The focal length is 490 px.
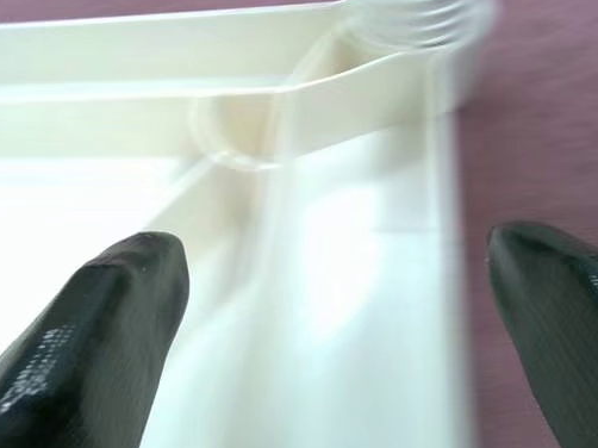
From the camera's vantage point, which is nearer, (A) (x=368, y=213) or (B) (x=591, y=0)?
(A) (x=368, y=213)

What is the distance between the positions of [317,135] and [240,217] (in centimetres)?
4.7

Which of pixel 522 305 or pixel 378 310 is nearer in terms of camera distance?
pixel 522 305

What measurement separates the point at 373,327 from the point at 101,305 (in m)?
0.106

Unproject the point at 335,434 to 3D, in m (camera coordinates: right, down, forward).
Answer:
(0.010, 0.058, 0.137)

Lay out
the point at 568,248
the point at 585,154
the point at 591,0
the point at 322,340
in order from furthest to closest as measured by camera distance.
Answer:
1. the point at 591,0
2. the point at 585,154
3. the point at 322,340
4. the point at 568,248

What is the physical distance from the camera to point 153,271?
0.083 m

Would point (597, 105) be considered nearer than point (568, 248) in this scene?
No

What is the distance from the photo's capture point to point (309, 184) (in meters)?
0.196

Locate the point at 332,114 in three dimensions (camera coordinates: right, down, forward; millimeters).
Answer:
(14, -44, 197)

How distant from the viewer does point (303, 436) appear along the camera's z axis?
13.7cm

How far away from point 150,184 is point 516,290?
0.518ft

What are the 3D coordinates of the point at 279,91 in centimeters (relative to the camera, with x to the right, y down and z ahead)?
(-0.8, -5.3, 19.2)

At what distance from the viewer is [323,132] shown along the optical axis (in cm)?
20.1

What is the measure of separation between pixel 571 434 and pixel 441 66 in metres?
0.152

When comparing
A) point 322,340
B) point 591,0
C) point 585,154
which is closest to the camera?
point 322,340

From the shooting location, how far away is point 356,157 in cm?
19.9

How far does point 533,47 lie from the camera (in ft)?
0.805

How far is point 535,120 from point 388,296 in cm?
11.4

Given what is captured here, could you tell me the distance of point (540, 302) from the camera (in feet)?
0.267

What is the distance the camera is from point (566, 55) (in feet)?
0.780

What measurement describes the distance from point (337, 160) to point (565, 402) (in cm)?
13.8

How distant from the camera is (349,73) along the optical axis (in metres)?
0.189
